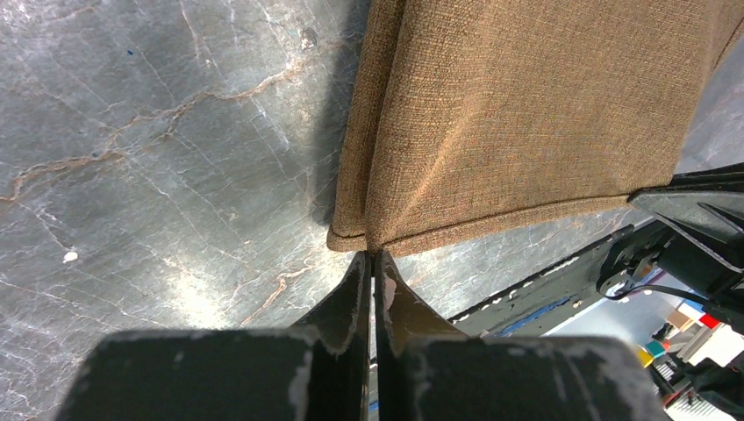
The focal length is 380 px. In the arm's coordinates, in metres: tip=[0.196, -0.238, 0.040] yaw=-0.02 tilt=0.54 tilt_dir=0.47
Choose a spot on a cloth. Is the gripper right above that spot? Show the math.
Cloth: at (525, 98)
Going straight down, the gripper lands at: (348, 226)
Gap right in the image ≈ 0.093 m
Gap up in the image ≈ 0.041 m
Image right, in the arm's axes = (cos(yaw), sin(yaw)) = (cos(-0.02), sin(-0.02)) = (1.000, -0.020)
Image up, in the arm's axes = (-sin(yaw), cos(yaw)) = (0.020, 1.000)
Move = gap right × image right + gap up × image up = 0.093 × (1.000, -0.020) + 0.041 × (0.020, 1.000) = (0.094, 0.039) m
Goal = tip + move = (0.196, -0.238) + (0.094, 0.039) = (0.290, -0.199) m
Length of the move = √(0.094² + 0.039²) = 0.102 m
Lined up (within 0.02 m)? 0.102 ≥ 0.02, so no
